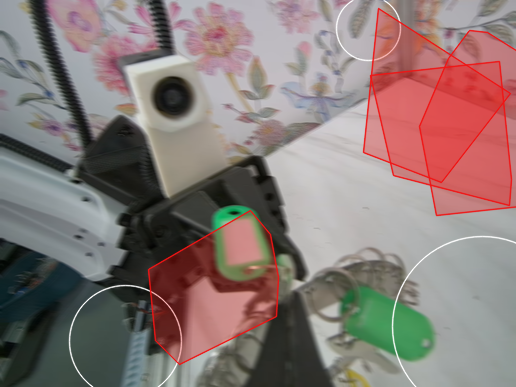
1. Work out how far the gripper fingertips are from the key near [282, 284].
About 0.012 m.
